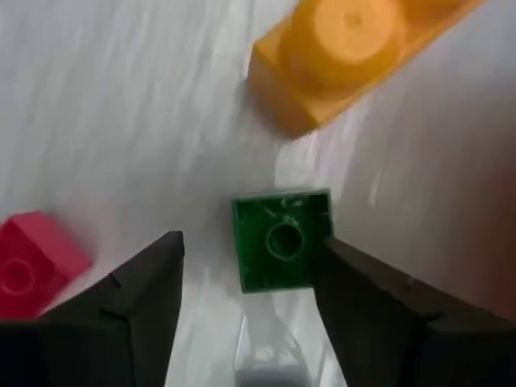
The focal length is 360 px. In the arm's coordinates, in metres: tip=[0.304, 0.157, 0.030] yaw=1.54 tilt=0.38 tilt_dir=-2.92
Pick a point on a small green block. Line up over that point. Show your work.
Small green block: pixel (283, 241)
Spot straight below the gripper: (248, 245)
Offset right in the image ≈ 0.012 m
Offset up in the image ≈ 0.001 m
Image right, in the arm's axes = (cos(yaw), sin(yaw)) = (cos(1.54), sin(1.54)) = (0.031, 1.000)
Image up, in the arm's axes = (-sin(yaw), cos(yaw)) = (-1.000, 0.031)
Move = offset right · image right + offset up · image up = 0.012 · (0.031, 1.000) + 0.001 · (-1.000, 0.031) = (-0.001, 0.012) m
New position = tip + move = (0.304, 0.157) + (-0.001, 0.012) = (0.303, 0.169) m
Distance to move = √((-0.001)² + 0.012²) = 0.012 m
Lined up before the move (within 0.02 m)? 0.012 < 0.02, so yes
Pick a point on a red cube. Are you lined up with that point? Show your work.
Red cube: pixel (24, 265)
Spot straight below the gripper: (248, 245)
Offset right in the image ≈ -0.078 m
Offset up in the image ≈ -0.008 m
Image right, in the arm's axes = (cos(yaw), sin(yaw)) = (cos(1.54), sin(1.54)) = (0.031, 1.000)
Image up, in the arm's axes = (-sin(yaw), cos(yaw)) = (-1.000, 0.031)
Move = offset right · image right + offset up · image up = -0.078 · (0.031, 1.000) + (-0.008) · (-1.000, 0.031) = (0.006, -0.078) m
New position = tip + move = (0.304, 0.157) + (0.006, -0.078) = (0.310, 0.079) m
Distance to move = √(0.006² + (-0.078)²) = 0.078 m
Lined up (within 0.02 m)? 0.078 ≥ 0.02, so no
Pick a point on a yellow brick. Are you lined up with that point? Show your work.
Yellow brick: pixel (355, 53)
Spot straight below the gripper: (248, 245)
Offset right in the image ≈ 0.024 m
Offset up in the image ≈ 0.051 m
Image right, in the arm's axes = (cos(yaw), sin(yaw)) = (cos(1.54), sin(1.54)) = (0.031, 1.000)
Image up, in the arm's axes = (-sin(yaw), cos(yaw)) = (-1.000, 0.031)
Move = offset right · image right + offset up · image up = 0.024 · (0.031, 1.000) + 0.051 · (-1.000, 0.031) = (-0.050, 0.026) m
New position = tip + move = (0.304, 0.157) + (-0.050, 0.026) = (0.254, 0.183) m
Distance to move = √((-0.050)² + 0.026²) = 0.056 m
Lined up (within 0.02 m)? 0.056 ≥ 0.02, so no
